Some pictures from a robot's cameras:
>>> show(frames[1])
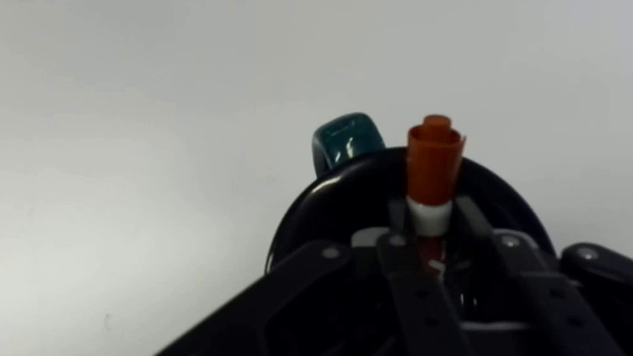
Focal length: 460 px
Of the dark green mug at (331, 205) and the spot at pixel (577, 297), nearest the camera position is the spot at pixel (577, 297).
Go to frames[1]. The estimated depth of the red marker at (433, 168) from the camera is 13.8cm.
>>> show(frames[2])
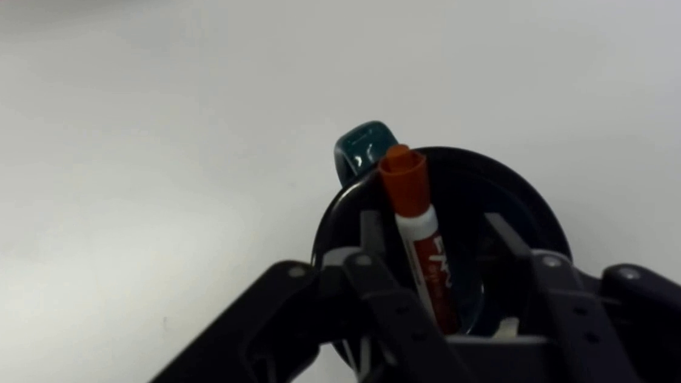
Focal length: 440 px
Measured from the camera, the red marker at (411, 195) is 14.7cm away.
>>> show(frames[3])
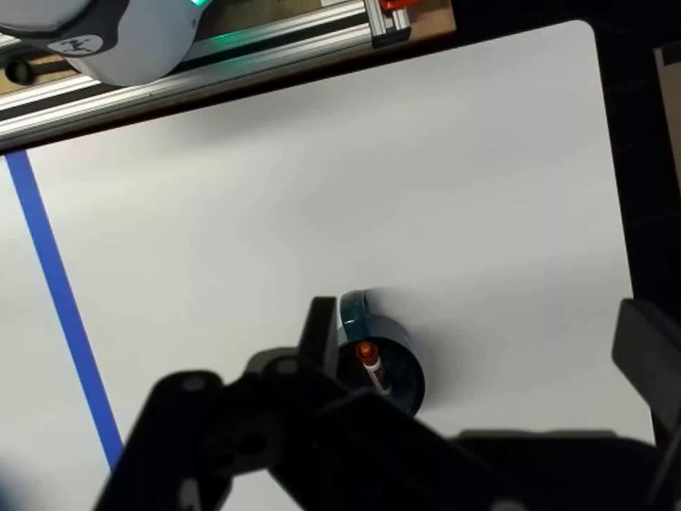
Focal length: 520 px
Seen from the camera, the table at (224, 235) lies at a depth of 57.3cm.
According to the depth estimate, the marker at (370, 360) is 48.0cm from the camera.
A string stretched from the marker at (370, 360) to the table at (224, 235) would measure 21.5cm.
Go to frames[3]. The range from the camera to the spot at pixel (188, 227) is 57.4cm.
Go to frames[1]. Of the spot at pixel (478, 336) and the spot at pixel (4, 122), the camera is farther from the spot at pixel (4, 122).
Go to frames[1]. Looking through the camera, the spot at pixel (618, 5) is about 30.7cm away.
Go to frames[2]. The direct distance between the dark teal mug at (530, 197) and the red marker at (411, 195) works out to 6.7cm.
